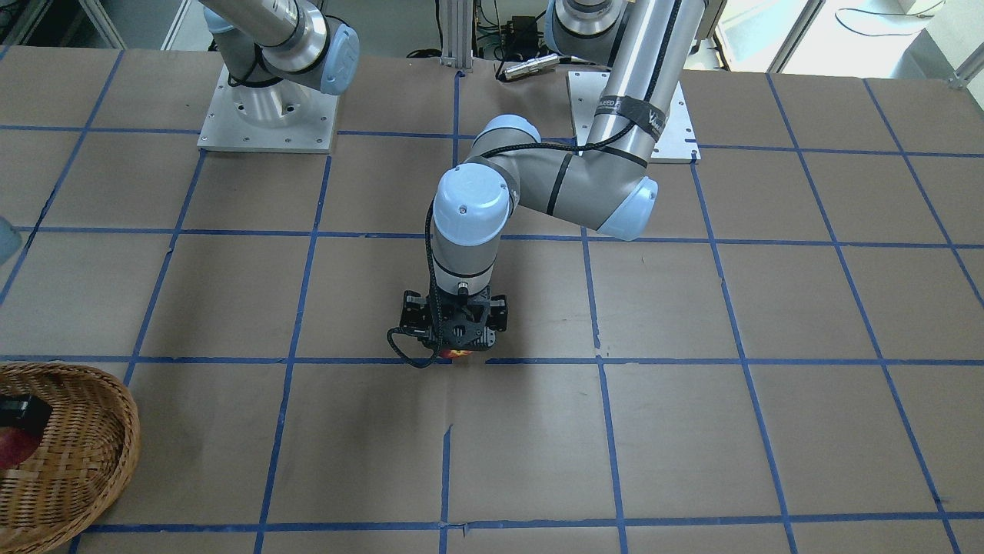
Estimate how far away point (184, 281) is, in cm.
90.3
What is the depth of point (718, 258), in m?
0.977
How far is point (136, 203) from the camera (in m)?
0.977
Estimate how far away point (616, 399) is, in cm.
83.3
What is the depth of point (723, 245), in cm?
98.8
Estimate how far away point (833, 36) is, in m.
2.616
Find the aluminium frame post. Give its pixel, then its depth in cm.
(456, 15), 109.0 cm
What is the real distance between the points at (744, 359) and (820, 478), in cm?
19.8
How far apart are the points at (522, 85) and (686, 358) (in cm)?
67.4
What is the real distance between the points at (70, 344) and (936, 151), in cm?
167.4
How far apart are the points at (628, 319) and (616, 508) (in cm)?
30.2
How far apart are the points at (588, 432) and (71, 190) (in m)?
1.018
